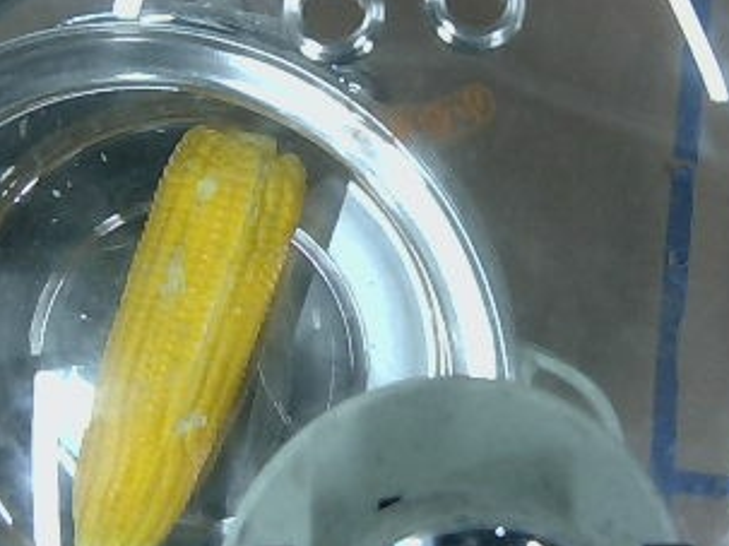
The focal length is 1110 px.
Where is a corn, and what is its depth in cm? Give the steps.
Location: (227, 205)
Edge pixels: (106, 351), (238, 395)
Span in the image = sqrt((238 - 106)^2 + (395 - 351)^2) = 139 px
Real span ≈ 4.1 cm
Depth = focal length * real span / span in the image = 1110 * 4.1 / 139 = 32.7 cm
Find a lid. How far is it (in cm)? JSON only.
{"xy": [645, 164], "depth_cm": 47.4}
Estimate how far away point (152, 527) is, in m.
0.32
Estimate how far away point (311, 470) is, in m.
0.17
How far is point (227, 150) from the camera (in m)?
0.33
